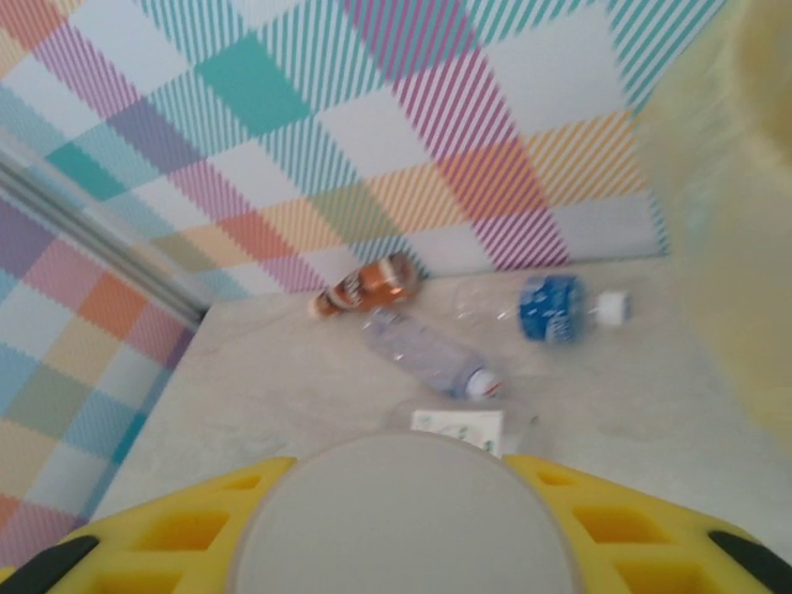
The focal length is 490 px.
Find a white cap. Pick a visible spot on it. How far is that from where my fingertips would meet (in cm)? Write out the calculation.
Where the fingertips would meet: pixel (398, 482), depth ≈ 9.3 cm
White cap: pixel (485, 384), depth ≈ 44.4 cm
Ahead = object depth - fingertip depth = 44.4 - 9.3 = 35.1 cm
Right of the fingertips ≈ 8.6 cm
Down from the fingertips ≈ 4.3 cm
Straight-line distance = √(ahead² + right² + down²) = √(35.1² + 8.6² + 4.3²) = 36.4 cm
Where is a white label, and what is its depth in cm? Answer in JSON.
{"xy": [479, 427], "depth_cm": 41.0}
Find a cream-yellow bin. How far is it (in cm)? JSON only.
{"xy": [715, 120], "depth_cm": 15.0}
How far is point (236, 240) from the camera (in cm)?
69.4
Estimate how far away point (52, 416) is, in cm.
72.3
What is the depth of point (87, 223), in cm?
75.9
